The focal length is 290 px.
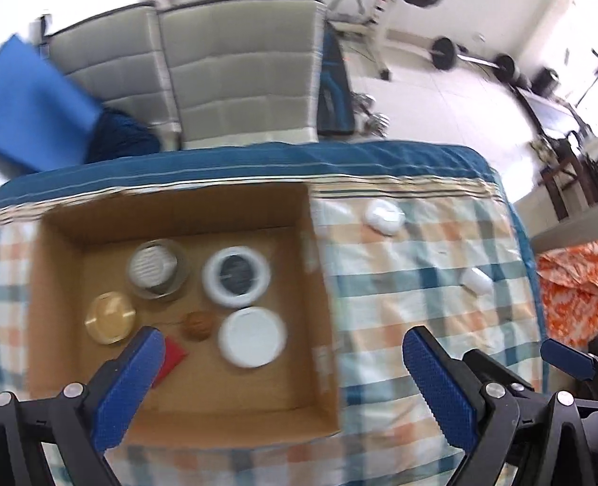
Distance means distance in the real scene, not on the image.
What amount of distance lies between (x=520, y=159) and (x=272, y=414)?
2.115 metres

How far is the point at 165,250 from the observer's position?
30.7cm

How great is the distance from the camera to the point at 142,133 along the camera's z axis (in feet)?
2.395

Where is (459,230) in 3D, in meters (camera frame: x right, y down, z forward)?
(0.257, -0.020, 0.412)

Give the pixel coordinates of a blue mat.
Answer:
[29, 110]

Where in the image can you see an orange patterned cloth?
(589, 272)

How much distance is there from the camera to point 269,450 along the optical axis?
28.6 cm

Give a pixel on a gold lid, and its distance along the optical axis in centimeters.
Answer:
(110, 317), 29.3 centimeters

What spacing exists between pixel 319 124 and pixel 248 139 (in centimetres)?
57.3

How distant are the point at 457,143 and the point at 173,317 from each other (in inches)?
66.48

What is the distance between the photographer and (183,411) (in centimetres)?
29.1

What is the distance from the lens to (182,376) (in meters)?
0.308

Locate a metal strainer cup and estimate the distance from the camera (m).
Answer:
(157, 270), 0.299 m

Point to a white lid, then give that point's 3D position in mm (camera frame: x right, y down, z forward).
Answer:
[252, 336], at (-50, 102, 301)

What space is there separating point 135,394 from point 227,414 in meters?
0.267

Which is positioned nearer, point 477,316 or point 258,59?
point 477,316

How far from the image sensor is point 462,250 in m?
0.405

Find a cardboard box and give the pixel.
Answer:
(323, 300)

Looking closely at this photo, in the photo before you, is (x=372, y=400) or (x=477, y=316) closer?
(x=372, y=400)

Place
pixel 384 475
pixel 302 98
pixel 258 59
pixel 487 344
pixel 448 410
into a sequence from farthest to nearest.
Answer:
pixel 302 98 → pixel 258 59 → pixel 487 344 → pixel 384 475 → pixel 448 410

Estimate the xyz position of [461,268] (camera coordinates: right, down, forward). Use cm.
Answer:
(25.2, 3.9, 39.6)

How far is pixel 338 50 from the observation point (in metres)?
1.335

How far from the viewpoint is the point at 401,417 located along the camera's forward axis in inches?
12.44
